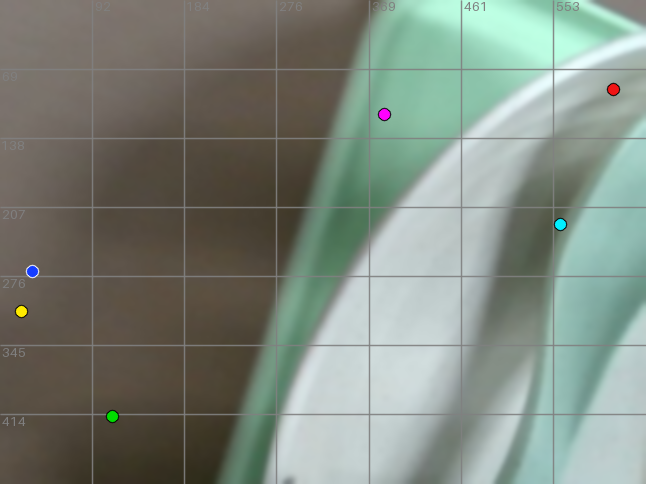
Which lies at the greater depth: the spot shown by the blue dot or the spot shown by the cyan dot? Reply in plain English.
When the spot shown by the blue dot and the spot shown by the cyan dot are compared by camera distance, the farther is the spot shown by the blue dot.
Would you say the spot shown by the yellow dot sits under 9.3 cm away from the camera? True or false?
False
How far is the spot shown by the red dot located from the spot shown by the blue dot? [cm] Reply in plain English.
The spot shown by the red dot and the spot shown by the blue dot are 15.1 cm apart.
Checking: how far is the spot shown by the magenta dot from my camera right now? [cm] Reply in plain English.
From the look of it, the spot shown by the magenta dot is 23.0 cm from the camera.
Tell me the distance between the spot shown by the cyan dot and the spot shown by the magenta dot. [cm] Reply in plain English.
The vector from the spot shown by the cyan dot to the spot shown by the magenta dot has a length of 7.8 cm.
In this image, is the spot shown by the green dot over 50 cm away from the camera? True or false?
False
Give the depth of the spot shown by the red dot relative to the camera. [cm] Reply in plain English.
The estimated depth of the spot shown by the red dot from the camera is 16.4 cm.
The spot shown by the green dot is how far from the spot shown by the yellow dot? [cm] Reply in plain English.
Going straight from the spot shown by the yellow dot to the spot shown by the green dot covers 4.0 cm.
